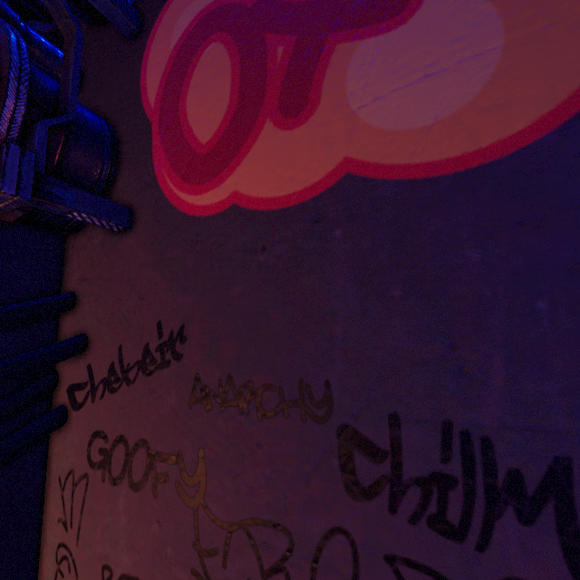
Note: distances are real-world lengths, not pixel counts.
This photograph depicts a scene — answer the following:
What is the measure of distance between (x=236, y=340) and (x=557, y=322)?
1798mm

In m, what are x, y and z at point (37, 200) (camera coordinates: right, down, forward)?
(-1.85, -0.65, 2.12)

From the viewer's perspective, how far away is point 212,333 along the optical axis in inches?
85.8

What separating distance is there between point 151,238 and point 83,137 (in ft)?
3.82

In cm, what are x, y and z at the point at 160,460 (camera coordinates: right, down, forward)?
(-100, 132, 224)

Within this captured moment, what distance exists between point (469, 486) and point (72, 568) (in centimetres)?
331

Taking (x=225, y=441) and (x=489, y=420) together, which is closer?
(x=489, y=420)

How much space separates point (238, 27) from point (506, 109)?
2.22 meters

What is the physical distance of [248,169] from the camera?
2.22 meters

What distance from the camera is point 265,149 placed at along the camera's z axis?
218cm

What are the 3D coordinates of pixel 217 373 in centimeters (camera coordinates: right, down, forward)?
(-53, 61, 212)

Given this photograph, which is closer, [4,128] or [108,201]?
[4,128]

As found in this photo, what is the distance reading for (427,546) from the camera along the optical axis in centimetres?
145

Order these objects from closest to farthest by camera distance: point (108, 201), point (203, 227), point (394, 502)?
point (394, 502)
point (203, 227)
point (108, 201)

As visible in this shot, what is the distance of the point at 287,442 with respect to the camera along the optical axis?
5.98ft

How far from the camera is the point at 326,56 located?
80.5 inches

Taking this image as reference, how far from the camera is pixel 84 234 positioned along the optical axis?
3.05 metres

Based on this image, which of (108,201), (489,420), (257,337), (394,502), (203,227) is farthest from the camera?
(108,201)

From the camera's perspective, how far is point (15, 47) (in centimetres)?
215

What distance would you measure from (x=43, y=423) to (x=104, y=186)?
2.30 m

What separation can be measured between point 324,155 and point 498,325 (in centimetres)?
144

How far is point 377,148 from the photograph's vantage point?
1.81m
